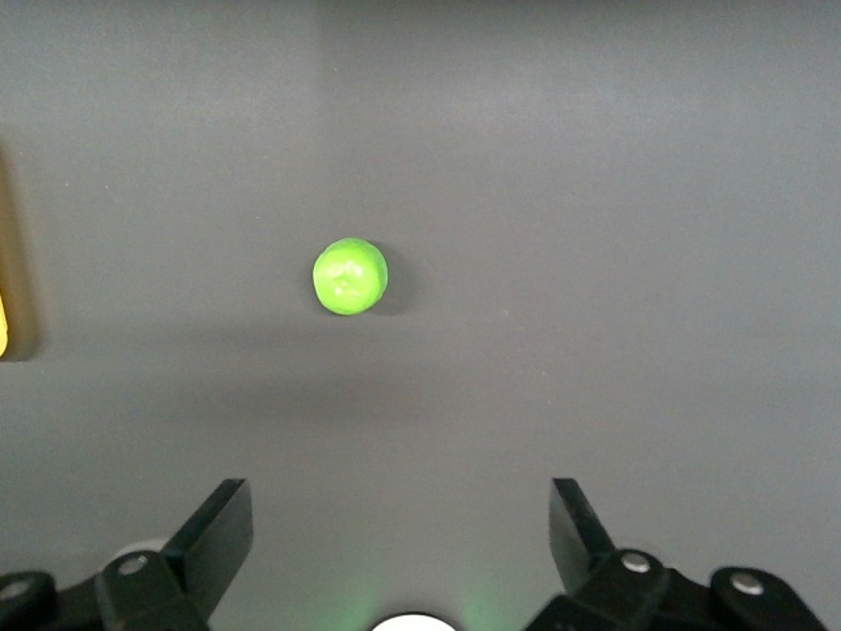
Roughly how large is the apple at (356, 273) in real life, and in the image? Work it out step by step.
Real size ≈ 7.9 cm
Endpoints: (315, 294), (384, 259)
Size in pixels = √((384 − 315)² + (294 − 259)²) = 77 px
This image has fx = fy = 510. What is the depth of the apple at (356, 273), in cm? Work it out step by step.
Distance = focal length × real size / size in pixels = 510 × 7.9 / 77 = 52.3 cm
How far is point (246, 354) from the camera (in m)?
0.59
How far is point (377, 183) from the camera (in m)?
0.54
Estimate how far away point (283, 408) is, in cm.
60.7
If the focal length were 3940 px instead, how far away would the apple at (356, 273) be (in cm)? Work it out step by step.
Distance = focal length × real size / size in pixels = 3940 × 7.9 / 77 = 404.2 cm
